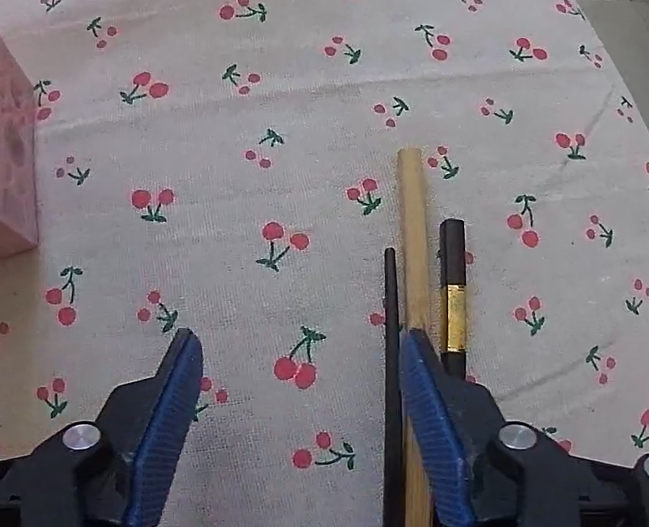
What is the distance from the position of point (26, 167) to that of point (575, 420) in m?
0.20

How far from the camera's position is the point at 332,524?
0.428ft

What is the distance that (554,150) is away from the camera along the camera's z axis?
0.17m

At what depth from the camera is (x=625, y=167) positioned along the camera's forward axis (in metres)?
0.17

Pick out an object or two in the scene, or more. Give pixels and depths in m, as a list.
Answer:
- pale wooden chopstick (413,242): 0.151 m

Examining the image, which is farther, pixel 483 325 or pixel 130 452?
pixel 483 325

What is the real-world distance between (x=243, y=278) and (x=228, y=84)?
69 mm

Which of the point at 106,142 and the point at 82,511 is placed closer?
the point at 82,511

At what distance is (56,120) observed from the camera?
0.508ft

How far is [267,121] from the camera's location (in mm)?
160

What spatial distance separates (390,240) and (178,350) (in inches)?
2.95

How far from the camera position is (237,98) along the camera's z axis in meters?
0.16

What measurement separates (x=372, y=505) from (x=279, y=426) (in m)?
0.04

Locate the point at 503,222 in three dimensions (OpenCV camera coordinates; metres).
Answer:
(0.059, -0.013, 0.158)

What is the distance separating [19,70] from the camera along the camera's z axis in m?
0.14

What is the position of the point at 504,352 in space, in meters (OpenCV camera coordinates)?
(0.056, 0.028, 0.147)

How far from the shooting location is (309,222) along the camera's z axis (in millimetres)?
153
